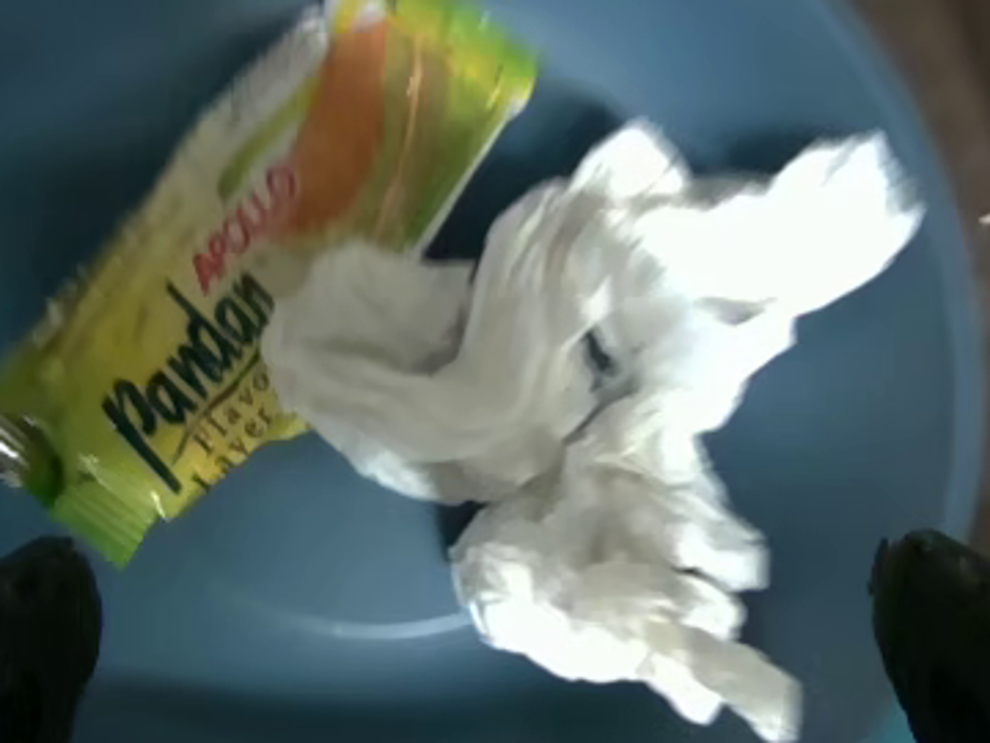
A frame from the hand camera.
Input: If an object sitting exactly at the photo's centre swapped places with the yellow-green snack wrapper at pixel (257, 238), which way would that object move, right or left?
Output: left
Input: In the camera view, is neither 'the gripper is right of the yellow-green snack wrapper at pixel (257, 238)' nor 'the yellow-green snack wrapper at pixel (257, 238) is left of the gripper' false?
Output: yes
